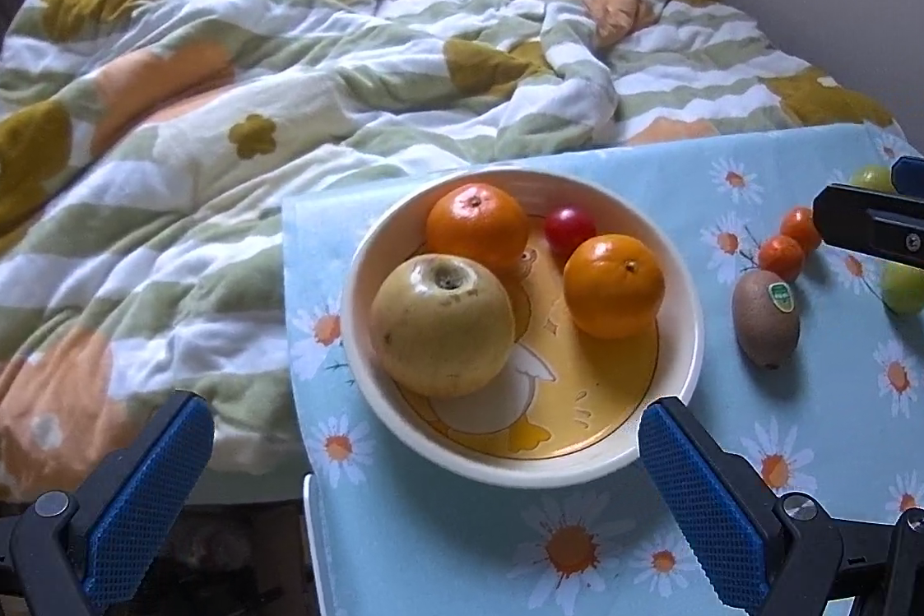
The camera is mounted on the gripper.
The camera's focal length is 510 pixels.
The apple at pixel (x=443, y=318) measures 2.7 inches across.
